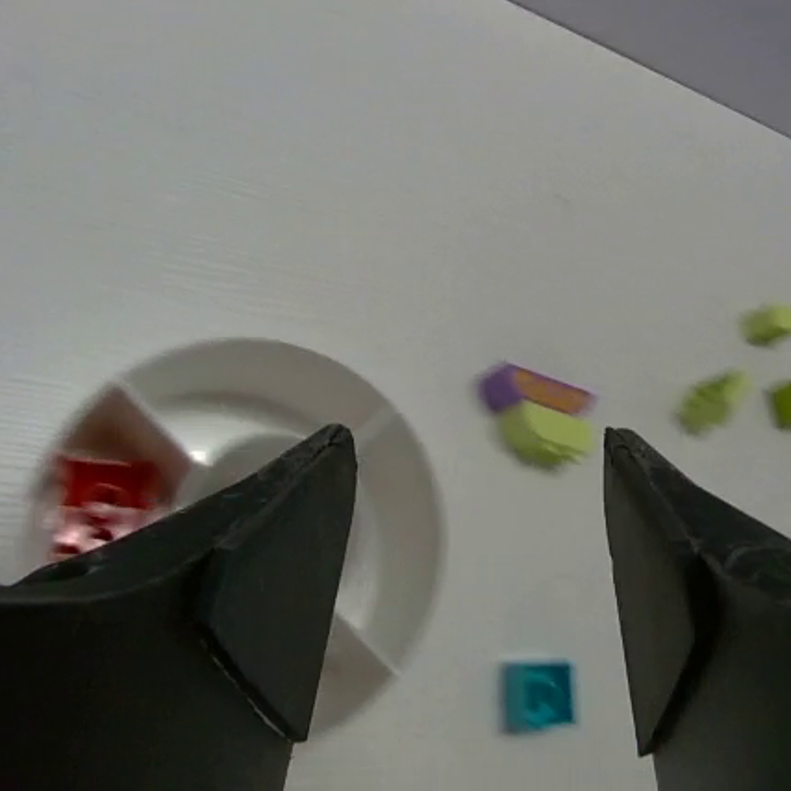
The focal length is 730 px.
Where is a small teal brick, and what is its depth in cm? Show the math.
Pixel: (539, 688)
Opposite edges: (505, 698), (573, 694)
Size in pixels = √((573 − 505)² + (698 − 694)²) = 68 px
True size ≈ 3.6 cm
Distance from the camera = focal length × true size ÷ size in pixels = 730 × 3.6 ÷ 68 = 38.6 cm
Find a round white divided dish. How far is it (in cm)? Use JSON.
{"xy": [210, 410], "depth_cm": 28.1}
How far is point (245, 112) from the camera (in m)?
0.417
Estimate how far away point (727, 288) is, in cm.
58.5
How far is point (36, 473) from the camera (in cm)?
31.1
